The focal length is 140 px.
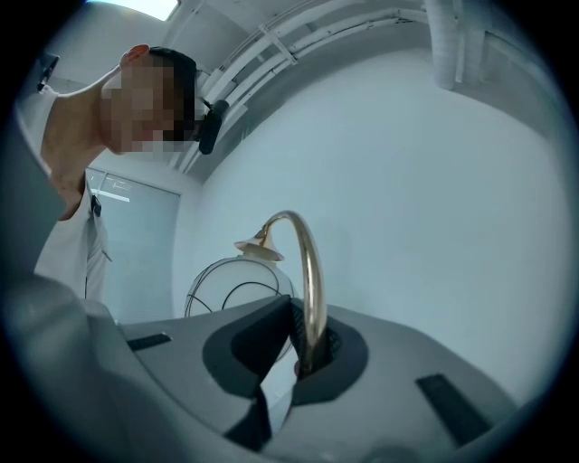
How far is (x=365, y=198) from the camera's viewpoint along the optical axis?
1.698 ft

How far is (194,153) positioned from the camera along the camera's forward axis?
147.4cm

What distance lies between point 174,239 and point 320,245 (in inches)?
74.54

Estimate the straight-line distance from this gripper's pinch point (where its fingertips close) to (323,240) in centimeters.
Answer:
51.2

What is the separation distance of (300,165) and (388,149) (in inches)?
18.39

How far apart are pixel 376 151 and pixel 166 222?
7.423ft

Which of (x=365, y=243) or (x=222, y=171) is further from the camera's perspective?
(x=222, y=171)

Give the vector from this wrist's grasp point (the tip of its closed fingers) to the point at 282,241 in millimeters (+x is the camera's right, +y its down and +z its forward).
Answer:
(-30, 21, 613)

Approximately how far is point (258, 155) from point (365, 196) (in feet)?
3.06

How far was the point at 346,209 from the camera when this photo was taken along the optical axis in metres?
0.56

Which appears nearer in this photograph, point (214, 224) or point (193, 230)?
point (214, 224)

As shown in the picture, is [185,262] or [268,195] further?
[185,262]

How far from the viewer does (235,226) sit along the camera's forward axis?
3.427 ft

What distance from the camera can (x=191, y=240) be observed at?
1641 mm

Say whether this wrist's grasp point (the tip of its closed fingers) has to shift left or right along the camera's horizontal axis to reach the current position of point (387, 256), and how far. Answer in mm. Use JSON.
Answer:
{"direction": "right", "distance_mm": 365}

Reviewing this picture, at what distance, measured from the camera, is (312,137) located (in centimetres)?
74.6

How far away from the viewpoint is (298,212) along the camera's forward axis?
27.84 inches

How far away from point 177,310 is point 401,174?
2.33 meters

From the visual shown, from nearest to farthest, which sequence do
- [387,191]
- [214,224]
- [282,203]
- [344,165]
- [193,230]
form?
[387,191] < [344,165] < [282,203] < [214,224] < [193,230]

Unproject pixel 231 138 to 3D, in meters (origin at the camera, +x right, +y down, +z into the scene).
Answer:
(-0.809, -1.236, 1.612)

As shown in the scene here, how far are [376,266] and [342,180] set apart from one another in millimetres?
399

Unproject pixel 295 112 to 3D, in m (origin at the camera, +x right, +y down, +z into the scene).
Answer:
(0.047, -0.926, 0.904)

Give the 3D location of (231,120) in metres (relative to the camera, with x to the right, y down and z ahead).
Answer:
(-0.646, -1.186, 1.213)

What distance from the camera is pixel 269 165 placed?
943mm

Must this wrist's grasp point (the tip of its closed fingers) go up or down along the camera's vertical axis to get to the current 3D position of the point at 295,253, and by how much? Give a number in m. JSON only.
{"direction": "down", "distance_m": 0.073}

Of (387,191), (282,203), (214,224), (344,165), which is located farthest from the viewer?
(214,224)

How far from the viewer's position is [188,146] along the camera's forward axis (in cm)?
138.1
